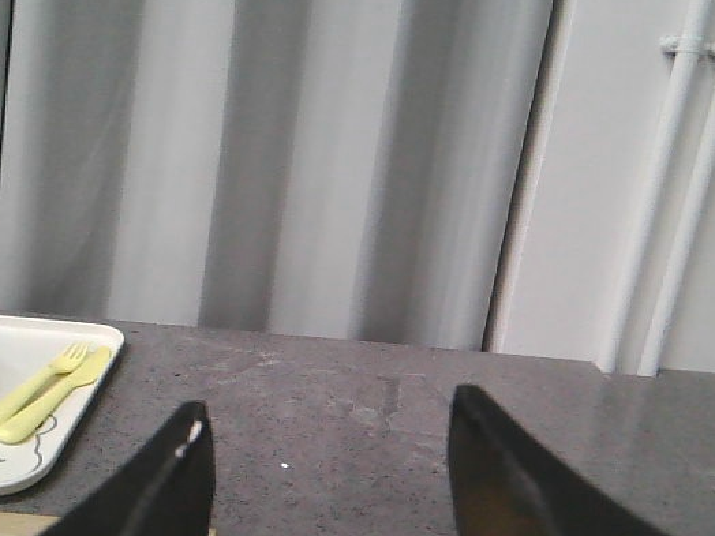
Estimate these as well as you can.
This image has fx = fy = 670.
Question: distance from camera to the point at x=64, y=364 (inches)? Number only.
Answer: 23.3

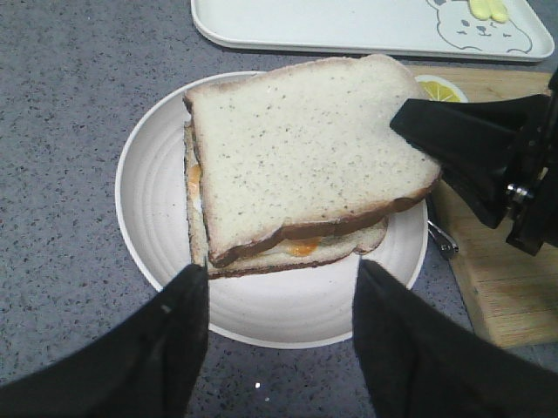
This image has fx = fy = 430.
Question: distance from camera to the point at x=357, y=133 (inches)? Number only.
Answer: 9.5

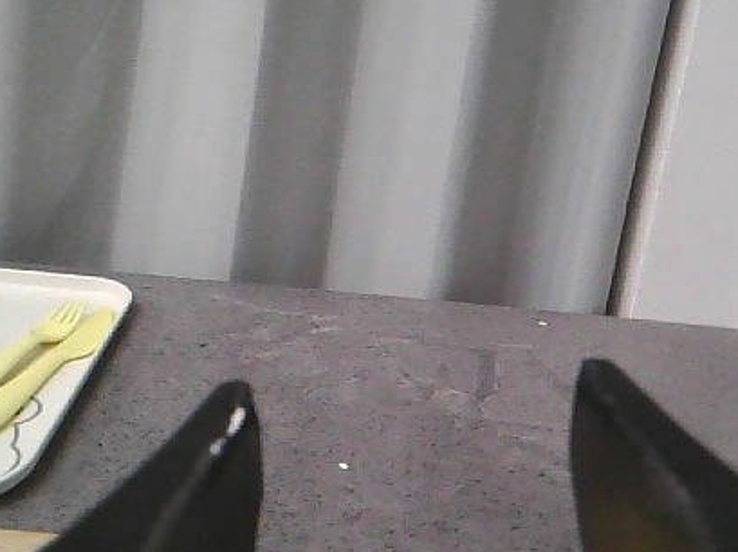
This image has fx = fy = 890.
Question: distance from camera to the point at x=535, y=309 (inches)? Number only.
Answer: 30.7

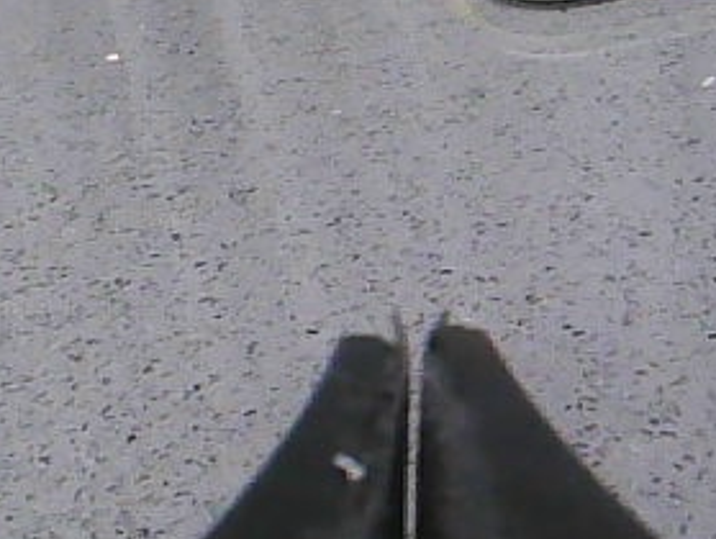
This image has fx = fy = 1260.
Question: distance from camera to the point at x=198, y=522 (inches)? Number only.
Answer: 9.1

